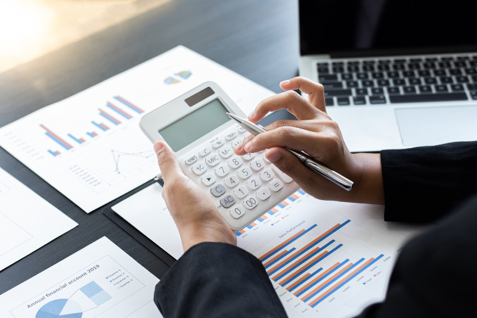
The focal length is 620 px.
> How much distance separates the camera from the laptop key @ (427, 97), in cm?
The camera is 72.8 cm from the laptop key @ (427, 97).
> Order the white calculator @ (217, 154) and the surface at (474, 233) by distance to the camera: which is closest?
I'd say the surface at (474, 233).
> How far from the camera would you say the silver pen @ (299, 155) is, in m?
It's roughly 0.568 m from the lens.
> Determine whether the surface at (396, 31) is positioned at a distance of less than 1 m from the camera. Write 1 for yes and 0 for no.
1
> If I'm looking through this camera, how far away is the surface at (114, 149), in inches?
The camera is 27.8 in from the surface at (114, 149).
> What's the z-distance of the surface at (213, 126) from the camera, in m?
0.634 m.
